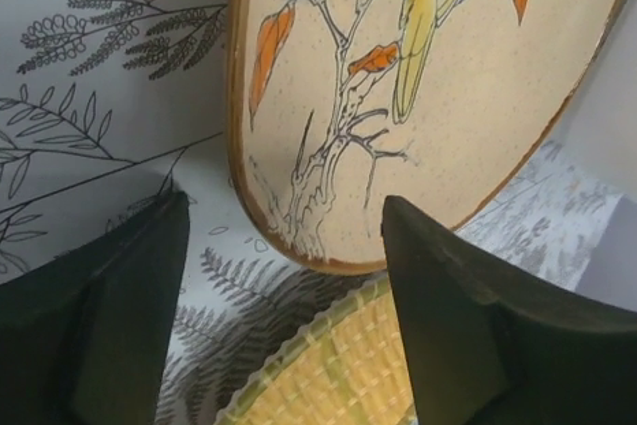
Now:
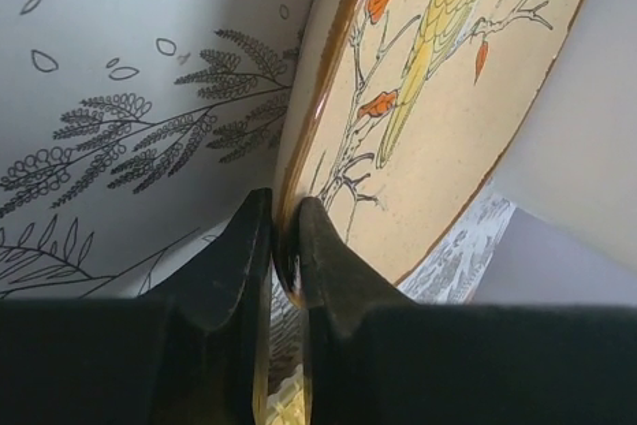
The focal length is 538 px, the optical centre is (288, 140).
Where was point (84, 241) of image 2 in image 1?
[102, 117]
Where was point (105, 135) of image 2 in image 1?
[118, 14]
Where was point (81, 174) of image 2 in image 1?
[96, 47]
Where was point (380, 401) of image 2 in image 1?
on the gripper
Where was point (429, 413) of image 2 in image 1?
on the gripper
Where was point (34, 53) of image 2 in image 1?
out of view
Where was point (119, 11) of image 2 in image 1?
out of view
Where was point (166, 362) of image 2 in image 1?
on the gripper
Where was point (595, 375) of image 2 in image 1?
on the gripper
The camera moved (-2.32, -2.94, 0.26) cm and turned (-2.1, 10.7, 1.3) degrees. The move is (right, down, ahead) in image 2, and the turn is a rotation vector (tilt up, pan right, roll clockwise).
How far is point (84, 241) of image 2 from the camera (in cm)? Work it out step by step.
Same point in image 1: (102, 117)
Lens distortion: small
With the camera's turn undone = (102, 117) rotated by (2.1, -10.7, -1.3) degrees = (-21, 100)
Disparity in y = 100 - 241 = -141 px
Pixels from centre = 100 - 140 = -40 px
Depth = (focal length * move down - pixels from centre * move ahead) / disparity = (538 * (-2.94) - (-40) * 0.26) / (-141) = (-1581.72 - (-10.4)) / (-141) = -1571.32 / (-141) = 11.1 cm
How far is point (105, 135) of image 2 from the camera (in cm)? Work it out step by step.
Same point in image 1: (118, 14)
Lens distortion: small
With the camera's turn undone = (118, 14) rotated by (2.1, -10.7, -1.3) degrees = (-7, -13)
Disparity in y = -13 - 135 = -148 px
Pixels from centre = -13 - 140 = -153 px
Depth = (focal length * move down - pixels from centre * move ahead) / disparity = (538 * (-2.94) - (-153) * 0.26) / (-148) = (-1581.72 - (-39.78)) / (-148) = -1541.94 / (-148) = 10.4 cm
